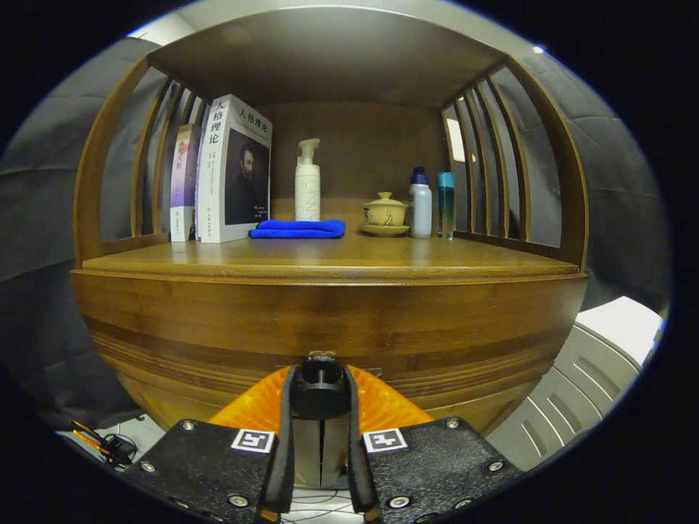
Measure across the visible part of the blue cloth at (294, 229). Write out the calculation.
Actual size ≈ 13.5 cm
Edge pixels: (255, 229), (344, 229)
Size in pixels = 344 − 255 = 89 px
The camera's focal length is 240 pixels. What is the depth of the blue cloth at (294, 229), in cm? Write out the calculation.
Depth = focal length × actual size ÷ size in pixels = 240 × 13.5 ÷ 89 = 36.4 cm
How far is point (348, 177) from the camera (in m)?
0.469
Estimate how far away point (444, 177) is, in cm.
36.2
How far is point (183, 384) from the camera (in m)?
0.171
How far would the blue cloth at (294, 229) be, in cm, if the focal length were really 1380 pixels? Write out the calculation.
Depth = focal length × actual size ÷ size in pixels = 1380 × 13.5 ÷ 89 = 209.3 cm
